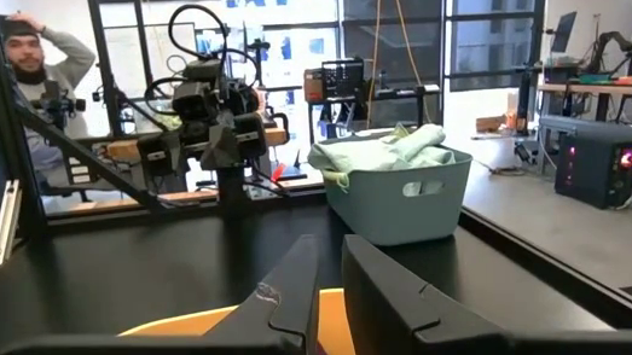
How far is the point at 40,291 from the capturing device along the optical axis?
498 millimetres

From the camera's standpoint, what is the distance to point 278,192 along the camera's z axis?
80.5 cm

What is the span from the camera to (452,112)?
4850 millimetres

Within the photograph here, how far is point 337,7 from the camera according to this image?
13.392 ft

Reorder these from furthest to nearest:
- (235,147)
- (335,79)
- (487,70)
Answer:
(487,70) → (335,79) → (235,147)

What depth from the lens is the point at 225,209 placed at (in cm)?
75.2

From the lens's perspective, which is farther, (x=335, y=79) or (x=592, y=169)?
(x=335, y=79)

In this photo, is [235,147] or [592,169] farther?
[592,169]

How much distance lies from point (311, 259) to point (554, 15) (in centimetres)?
489.7

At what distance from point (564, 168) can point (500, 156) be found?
109.2cm

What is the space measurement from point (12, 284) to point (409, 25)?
448.0 cm

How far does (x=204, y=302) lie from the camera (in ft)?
1.51

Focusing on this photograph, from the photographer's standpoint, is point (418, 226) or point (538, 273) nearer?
point (538, 273)

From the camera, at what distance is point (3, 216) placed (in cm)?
62.2

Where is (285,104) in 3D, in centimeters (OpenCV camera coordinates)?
(-31.6, -75.1, 408.4)

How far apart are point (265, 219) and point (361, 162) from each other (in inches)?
8.47

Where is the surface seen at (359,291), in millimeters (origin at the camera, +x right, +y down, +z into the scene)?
(10, 26, 88)

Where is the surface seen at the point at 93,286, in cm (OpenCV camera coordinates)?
(-29.5, 14.5, 50.2)

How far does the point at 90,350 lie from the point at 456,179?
0.56 metres

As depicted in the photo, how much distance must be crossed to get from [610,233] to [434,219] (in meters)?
2.65

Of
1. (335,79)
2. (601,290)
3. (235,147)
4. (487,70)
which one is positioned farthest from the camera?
(487,70)

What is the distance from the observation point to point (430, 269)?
0.51 metres

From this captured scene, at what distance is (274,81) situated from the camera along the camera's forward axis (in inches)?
159.06
